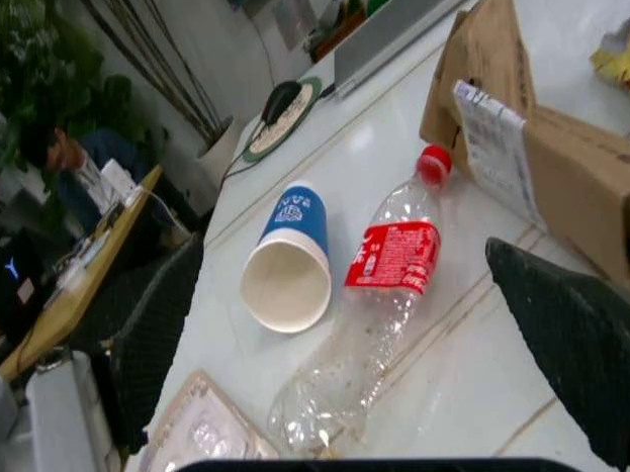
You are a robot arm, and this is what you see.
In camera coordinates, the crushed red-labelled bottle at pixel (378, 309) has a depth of 24.8 centimetres.
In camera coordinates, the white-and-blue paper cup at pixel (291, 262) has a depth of 32.8 centimetres.
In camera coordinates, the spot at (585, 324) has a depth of 7.6 centimetres.
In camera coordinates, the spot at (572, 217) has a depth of 17.4 centimetres.
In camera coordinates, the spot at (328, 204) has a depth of 43.1 centimetres.
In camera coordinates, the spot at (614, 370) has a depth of 6.9 centimetres.
